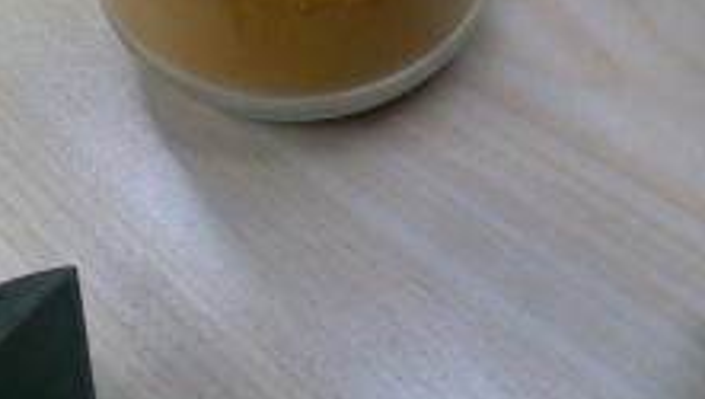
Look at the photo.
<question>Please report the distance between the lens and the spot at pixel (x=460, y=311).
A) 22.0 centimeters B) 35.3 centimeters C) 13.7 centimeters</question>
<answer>C) 13.7 centimeters</answer>
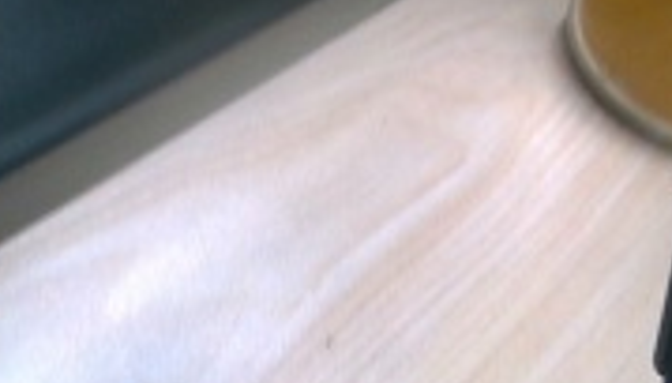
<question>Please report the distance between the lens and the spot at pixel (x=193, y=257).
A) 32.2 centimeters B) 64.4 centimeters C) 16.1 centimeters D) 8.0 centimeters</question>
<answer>C) 16.1 centimeters</answer>
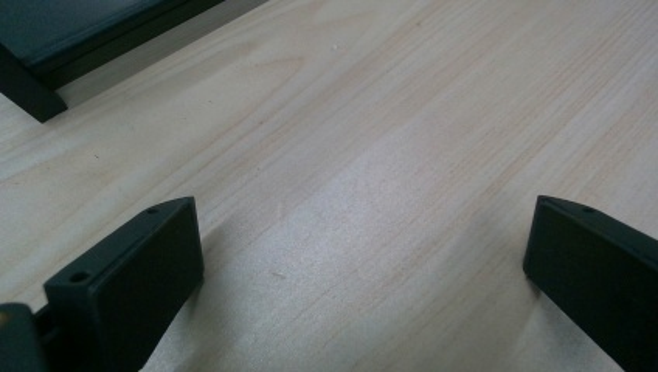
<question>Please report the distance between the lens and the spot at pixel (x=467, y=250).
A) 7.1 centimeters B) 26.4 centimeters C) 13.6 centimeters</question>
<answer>C) 13.6 centimeters</answer>
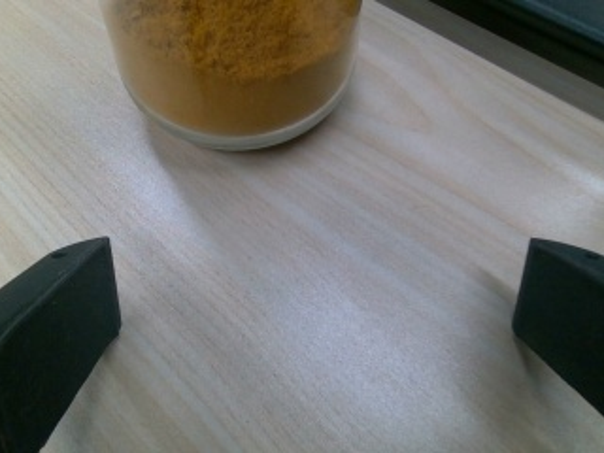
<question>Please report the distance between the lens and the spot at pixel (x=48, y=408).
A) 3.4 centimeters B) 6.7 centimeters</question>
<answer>B) 6.7 centimeters</answer>
